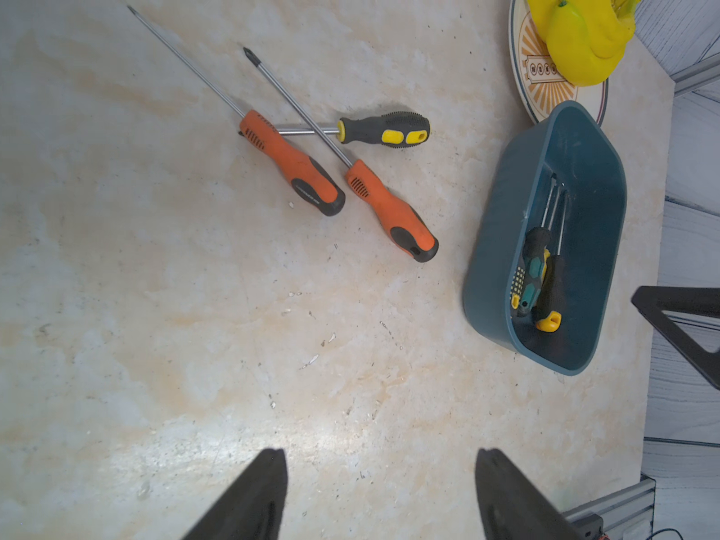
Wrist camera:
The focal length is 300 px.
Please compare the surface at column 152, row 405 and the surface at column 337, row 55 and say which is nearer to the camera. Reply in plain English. The surface at column 152, row 405 is the nearer one.
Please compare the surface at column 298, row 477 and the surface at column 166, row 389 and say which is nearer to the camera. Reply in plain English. The surface at column 166, row 389 is the nearer one.
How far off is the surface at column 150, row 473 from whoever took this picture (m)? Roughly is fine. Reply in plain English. The depth is 0.19 m.
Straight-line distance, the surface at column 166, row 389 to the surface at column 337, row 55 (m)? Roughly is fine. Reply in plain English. approx 0.26 m
